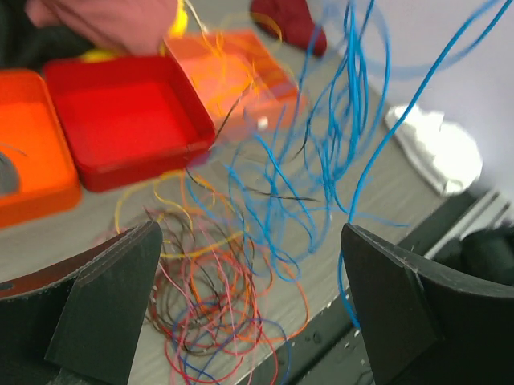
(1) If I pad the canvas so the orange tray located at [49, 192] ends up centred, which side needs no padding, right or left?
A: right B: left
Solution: A
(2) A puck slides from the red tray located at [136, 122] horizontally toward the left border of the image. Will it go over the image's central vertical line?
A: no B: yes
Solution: A
